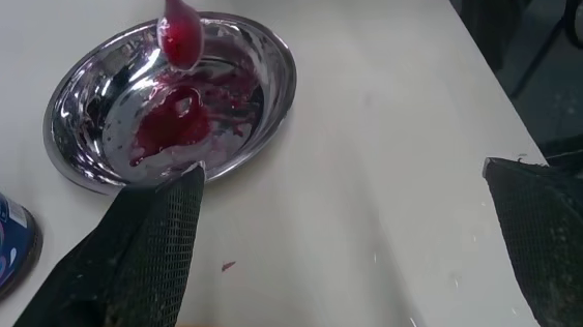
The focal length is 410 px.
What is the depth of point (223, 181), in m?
0.21
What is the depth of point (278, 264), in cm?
18.5
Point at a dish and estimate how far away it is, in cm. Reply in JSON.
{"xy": [262, 58], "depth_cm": 24.8}
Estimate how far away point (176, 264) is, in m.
0.08
